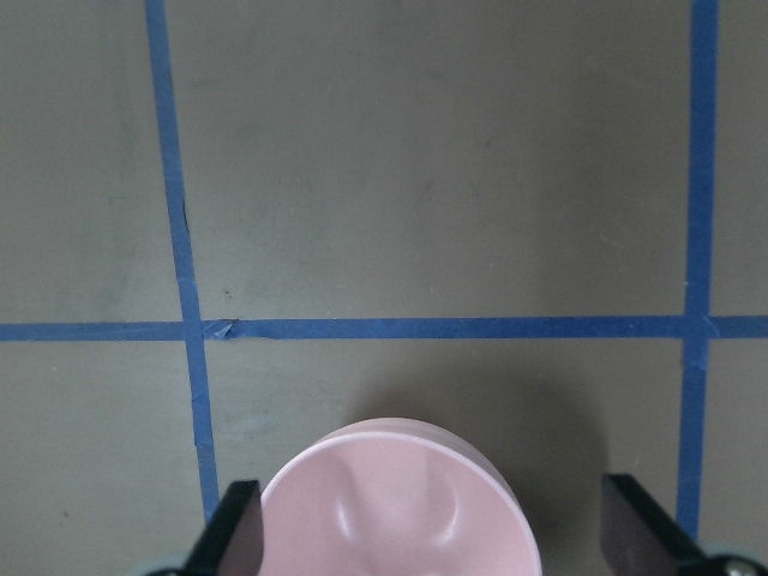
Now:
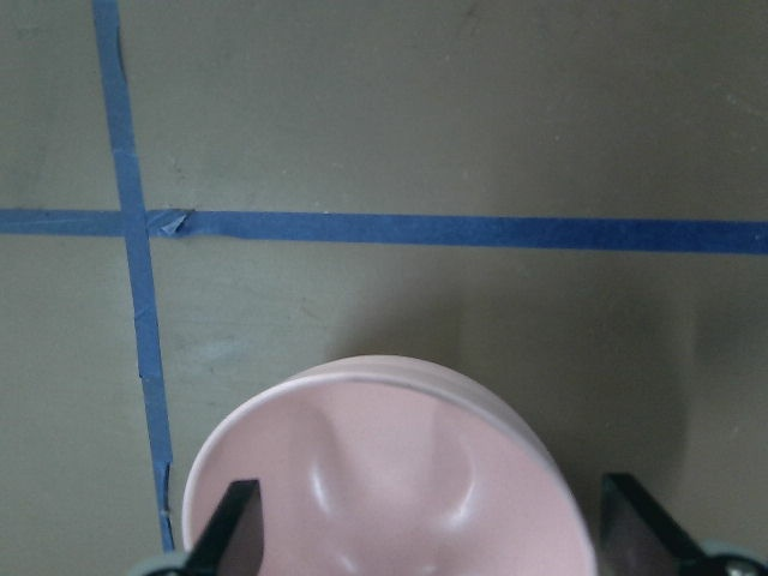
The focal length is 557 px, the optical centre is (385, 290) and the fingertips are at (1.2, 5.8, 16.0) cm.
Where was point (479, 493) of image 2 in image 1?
[461, 518]
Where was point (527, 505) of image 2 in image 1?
[492, 523]
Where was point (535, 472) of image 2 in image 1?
[500, 500]
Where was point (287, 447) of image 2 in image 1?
[317, 490]
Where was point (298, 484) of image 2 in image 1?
[326, 518]
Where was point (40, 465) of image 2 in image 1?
[110, 520]
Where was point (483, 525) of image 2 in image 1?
[465, 542]
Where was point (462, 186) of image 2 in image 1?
[430, 298]
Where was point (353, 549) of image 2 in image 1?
[370, 566]
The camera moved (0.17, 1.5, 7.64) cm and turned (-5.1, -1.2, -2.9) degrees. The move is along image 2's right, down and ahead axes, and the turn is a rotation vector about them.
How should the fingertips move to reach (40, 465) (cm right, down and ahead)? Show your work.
Same point in image 1: (110, 520)
Lens distortion: small
With the camera's turn undone = (110, 520) rotated by (5.1, 1.2, 2.9) degrees = (123, 449)
Shift in x = 123 - 40 = 83 px
Pixels from centre = 123 - 385 = -262 px
Depth = (focal length * move right - pixels from centre * move ahead) / shift = (557 * 0.17 - (-262) * 7.64) / 83 = (94.69 - (-2001.68)) / 83 = 2096.37 / 83 = 25.3 cm
Right of the camera = (x - centre x) * depth / focal length = (40 - 385) * 25.3 / 557 = -15.7 cm
Down from the camera = (y - centre y) * depth / focal length = (465 - 290) * 25.3 / 557 = 7.9 cm
Offset = (right, down, depth) - fingertips = (-15.7, 7.9, 25.3) - (1.2, 5.8, 16.0) = (-16.9, 2.1, 9.3) cm
Between the fingers? no
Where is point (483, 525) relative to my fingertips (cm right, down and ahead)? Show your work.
Same point in image 1: (465, 542)
Lens distortion: small
With the camera's turn undone = (465, 542) rotated by (5.1, 1.2, 2.9) degrees = (463, 489)
Shift in y = 489 - 525 = -36 px
Pixels from centre = 489 - 290 = 199 px
Depth = (focal length * move down - pixels from centre * move ahead) / shift = (557 * 1.5 - 199 * 7.64) / (-36) = (835.5 - 1520.36) / (-36) = -684.86 / (-36) = 19.0 cm
Right of the camera = (x - centre x) * depth / focal length = (483 - 385) * 19.0 / 557 = 3.3 cm
Down from the camera = (y - centre y) * depth / focal length = (525 - 290) * 19.0 / 557 = 8.0 cm
Offset = (right, down, depth) - fingertips = (3.3, 8.0, 19.0) - (1.2, 5.8, 16.0) = (2.1, 2.2, 3.0) cm
Between the fingers? no
